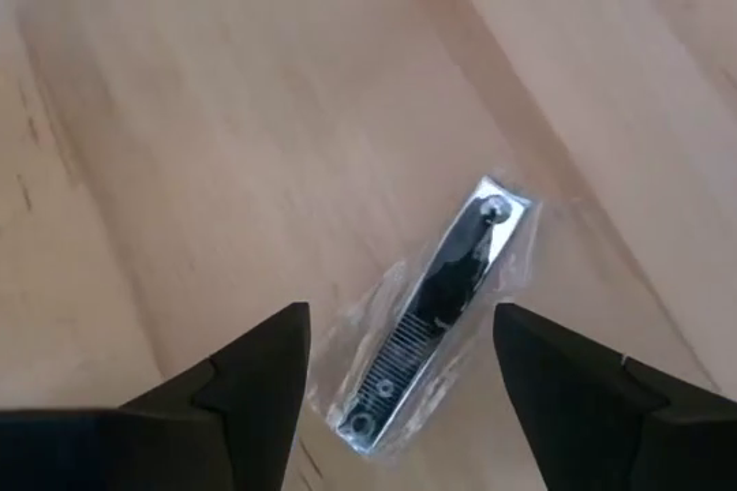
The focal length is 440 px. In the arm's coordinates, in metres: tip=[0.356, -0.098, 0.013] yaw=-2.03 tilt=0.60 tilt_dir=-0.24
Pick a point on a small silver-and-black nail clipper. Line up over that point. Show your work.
Small silver-and-black nail clipper: at (437, 321)
Where the gripper would land: (408, 329)
Error right in the picture ≈ 0.008 m
Error up in the picture ≈ 0.003 m
Picture right, in the arm's axes = (cos(yaw), sin(yaw)) = (cos(-2.03), sin(-2.03)) = (-0.443, -0.896)
Picture up, in the arm's axes = (-sin(yaw), cos(yaw)) = (0.896, -0.443)
Move = error right * picture right + error up * picture up = 0.008 * (-0.443, -0.896) + 0.003 * (0.896, -0.443) = (-0.001, -0.008) m
Goal = tip + move = (0.356, -0.098) + (-0.001, -0.008) = (0.355, -0.106) m
Distance to move = sqrt((-0.001)^2 + (-0.008)^2) = 0.008 m
Already lined up (within 0.02 m)? 0.008 < 0.02, so yes
